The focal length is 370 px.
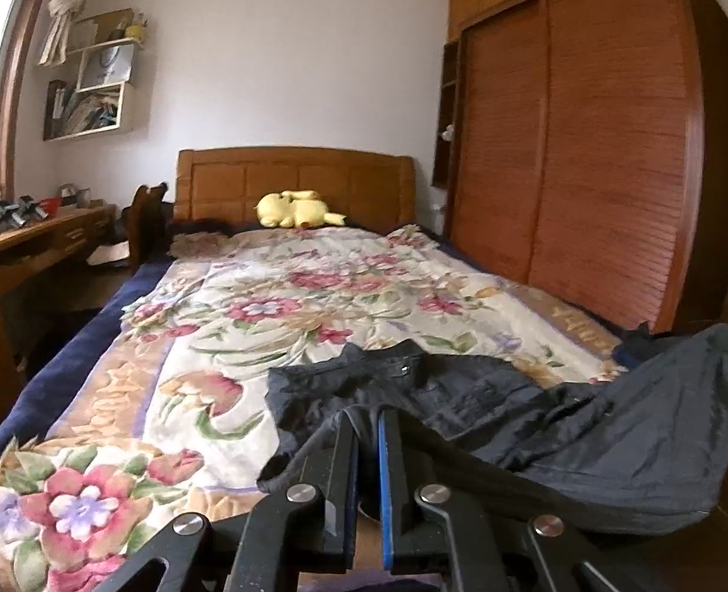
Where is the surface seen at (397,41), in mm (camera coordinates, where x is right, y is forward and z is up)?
(211, 1967, 1674)

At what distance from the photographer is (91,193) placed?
5.527 feet

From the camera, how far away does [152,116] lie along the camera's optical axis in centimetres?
168.1

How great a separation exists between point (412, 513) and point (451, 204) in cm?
201.5

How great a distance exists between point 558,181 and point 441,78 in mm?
1412

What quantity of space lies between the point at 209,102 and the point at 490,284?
1.814 m

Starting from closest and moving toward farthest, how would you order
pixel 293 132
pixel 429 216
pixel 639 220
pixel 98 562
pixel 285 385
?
pixel 98 562 → pixel 285 385 → pixel 639 220 → pixel 293 132 → pixel 429 216

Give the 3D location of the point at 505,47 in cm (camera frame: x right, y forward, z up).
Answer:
(67.2, 138.2, 123.2)

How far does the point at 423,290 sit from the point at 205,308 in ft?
2.165

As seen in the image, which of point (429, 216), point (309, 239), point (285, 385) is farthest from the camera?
point (429, 216)

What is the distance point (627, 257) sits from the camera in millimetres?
905

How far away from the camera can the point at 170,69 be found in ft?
5.329

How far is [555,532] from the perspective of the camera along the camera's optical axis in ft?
0.185

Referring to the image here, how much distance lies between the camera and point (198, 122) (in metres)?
1.789

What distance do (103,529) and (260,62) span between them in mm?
2268

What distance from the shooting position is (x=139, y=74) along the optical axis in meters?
1.559

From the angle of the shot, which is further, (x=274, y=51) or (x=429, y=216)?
(x=429, y=216)

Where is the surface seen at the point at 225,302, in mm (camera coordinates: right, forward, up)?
(-384, 963, -12)

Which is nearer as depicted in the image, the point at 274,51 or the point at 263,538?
the point at 263,538

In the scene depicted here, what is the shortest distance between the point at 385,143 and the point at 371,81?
426 millimetres

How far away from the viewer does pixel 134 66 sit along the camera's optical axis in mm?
1530

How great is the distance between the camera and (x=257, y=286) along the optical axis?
1121mm
